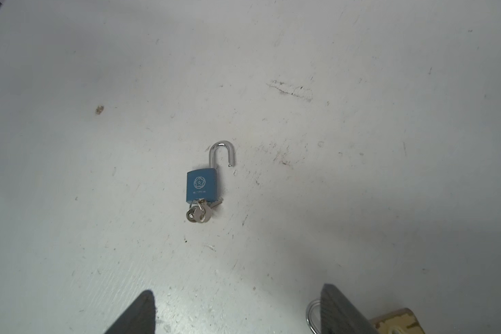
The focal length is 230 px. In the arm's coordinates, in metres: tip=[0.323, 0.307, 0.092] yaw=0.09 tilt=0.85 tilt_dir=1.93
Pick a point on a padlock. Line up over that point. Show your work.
Padlock: at (201, 178)
Going straight down, the gripper lands at: (261, 288)
Error right in the image ≈ -0.040 m
Error up in the image ≈ 0.076 m
Image right, in the arm's axes = (cos(yaw), sin(yaw)) = (cos(0.09), sin(0.09)) = (0.996, 0.090)
Image up, in the arm's axes = (-sin(yaw), cos(yaw)) = (-0.090, 0.996)
Move = error right · image right + error up · image up = -0.040 · (0.996, 0.090) + 0.076 · (-0.090, 0.996) = (-0.047, 0.072) m
Goal = tip + move = (0.323, 0.307) + (-0.047, 0.072) = (0.276, 0.379) m
Distance to move = √((-0.047)² + 0.072²) = 0.086 m
Lined up already (within 0.02 m)? 0.086 ≥ 0.02, so no
